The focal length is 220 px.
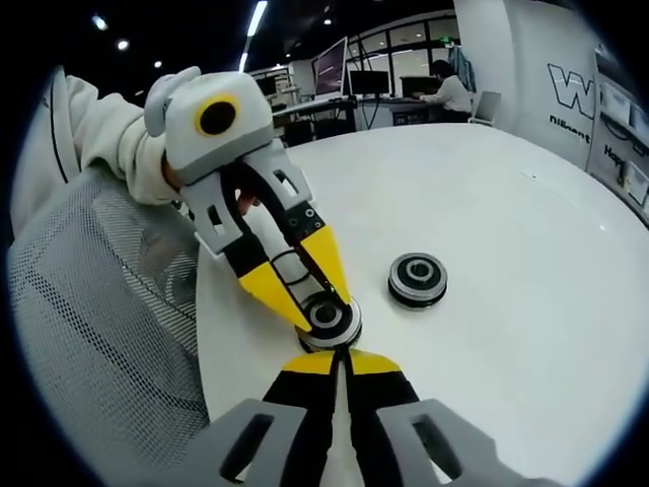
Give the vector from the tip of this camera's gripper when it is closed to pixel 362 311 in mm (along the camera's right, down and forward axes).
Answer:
(16, -18, 19)

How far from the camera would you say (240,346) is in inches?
5.27

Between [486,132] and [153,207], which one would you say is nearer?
[153,207]

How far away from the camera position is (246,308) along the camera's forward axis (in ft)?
0.523

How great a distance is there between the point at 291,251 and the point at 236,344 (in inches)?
4.00

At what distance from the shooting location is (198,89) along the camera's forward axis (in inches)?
3.12

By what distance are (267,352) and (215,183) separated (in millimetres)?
121

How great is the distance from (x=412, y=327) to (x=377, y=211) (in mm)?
142

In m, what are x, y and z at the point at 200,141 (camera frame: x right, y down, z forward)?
(-0.080, -0.065, 0.099)

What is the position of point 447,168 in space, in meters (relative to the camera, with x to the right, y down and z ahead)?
(0.195, -0.139, 0.314)

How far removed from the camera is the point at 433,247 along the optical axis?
0.182 meters

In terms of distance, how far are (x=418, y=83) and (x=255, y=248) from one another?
11.979ft

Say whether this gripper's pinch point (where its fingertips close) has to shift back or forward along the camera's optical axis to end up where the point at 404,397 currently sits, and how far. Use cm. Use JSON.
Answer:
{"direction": "back", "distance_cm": 6.6}

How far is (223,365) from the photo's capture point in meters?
0.122

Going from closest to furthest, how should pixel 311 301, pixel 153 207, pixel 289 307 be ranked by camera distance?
pixel 289 307 → pixel 311 301 → pixel 153 207

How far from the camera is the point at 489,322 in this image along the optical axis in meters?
0.116

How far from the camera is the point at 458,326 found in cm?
12.1

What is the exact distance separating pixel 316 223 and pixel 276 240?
106mm

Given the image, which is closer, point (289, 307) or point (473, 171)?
point (289, 307)

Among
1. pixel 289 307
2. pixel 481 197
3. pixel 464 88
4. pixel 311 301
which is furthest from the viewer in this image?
pixel 464 88

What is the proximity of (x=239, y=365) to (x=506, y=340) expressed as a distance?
185 mm

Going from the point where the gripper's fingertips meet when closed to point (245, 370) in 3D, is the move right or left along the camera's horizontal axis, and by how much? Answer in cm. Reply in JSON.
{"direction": "left", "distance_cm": 6.3}

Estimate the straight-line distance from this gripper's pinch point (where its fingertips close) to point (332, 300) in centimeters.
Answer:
3.1

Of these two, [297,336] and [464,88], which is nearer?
[297,336]

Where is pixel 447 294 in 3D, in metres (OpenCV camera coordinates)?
(0.085, 0.033, 0.142)

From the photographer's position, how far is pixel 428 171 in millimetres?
308

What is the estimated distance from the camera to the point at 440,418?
4.3 cm
